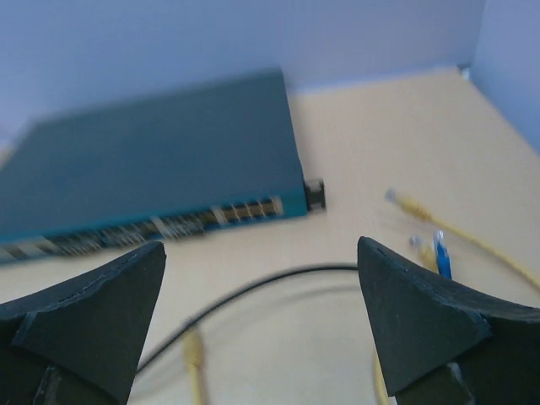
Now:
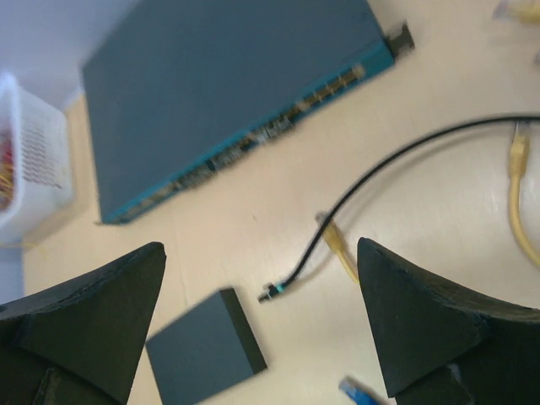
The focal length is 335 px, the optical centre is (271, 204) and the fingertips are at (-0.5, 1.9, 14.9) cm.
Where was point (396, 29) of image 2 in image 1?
[315, 185]
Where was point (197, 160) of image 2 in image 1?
[91, 224]
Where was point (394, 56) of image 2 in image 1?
[308, 208]
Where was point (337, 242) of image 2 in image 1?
[198, 355]
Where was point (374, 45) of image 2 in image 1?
[295, 188]
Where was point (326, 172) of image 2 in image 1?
[215, 283]
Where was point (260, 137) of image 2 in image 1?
[166, 228]
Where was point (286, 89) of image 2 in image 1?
[211, 194]
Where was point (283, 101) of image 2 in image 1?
[202, 202]
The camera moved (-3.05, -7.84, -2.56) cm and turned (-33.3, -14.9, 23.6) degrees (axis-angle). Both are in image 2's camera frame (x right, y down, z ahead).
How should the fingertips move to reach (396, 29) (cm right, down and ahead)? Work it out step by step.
Match in image 1: (315, 185)
Lens distortion: small
With the camera's turn undone = (315, 185) rotated by (33.3, 14.9, -23.6) degrees = (368, -98)
Disparity in y = -98 - 29 = -127 px
Pixels from centre = -98 - 204 = -302 px
Depth = (focal length × move down - pixels from centre × move ahead) / disparity = (335 × (-7.84) - (-302) × (-2.56)) / (-127) = (-2626.4 - 773.12) / (-127) = -3399.52 / (-127) = 26.8 cm
Right of the camera ≈ 10.2 cm
Down from the camera ≈ -14.2 cm
From the fingertips = (right, down, depth) - fingertips = (10.2, -14.2, 26.8) - (-0.5, 1.9, 14.9) = (10.7, -16.1, 11.9) cm
Between the fingers? no
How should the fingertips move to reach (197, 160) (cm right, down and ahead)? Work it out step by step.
Match in image 1: (91, 224)
Lens distortion: small
With the camera's turn undone = (91, 224) rotated by (33.3, 14.9, -23.6) degrees = (164, 83)
Disparity in y = 83 - 160 = -77 px
Pixels from centre = 83 - 204 = -121 px
Depth = (focal length × move down - pixels from centre × move ahead) / disparity = (335 × (-7.84) - (-121) × (-2.56)) / (-77) = (-2626.4 - 309.76) / (-77) = -2936.16 / (-77) = 38.1 cm
Right of the camera = (x - centre x) × depth / focal length = (197 - 271) × 38.1 / 335 = -8.4 cm
Down from the camera = (y - centre y) × depth / focal length = (160 - 204) × 38.1 / 335 = -5.0 cm
From the fingertips = (right, down, depth) - fingertips = (-8.4, -5.0, 38.1) - (-0.5, 1.9, 14.9) = (-7.9, -6.9, 23.2) cm
Between the fingers? no
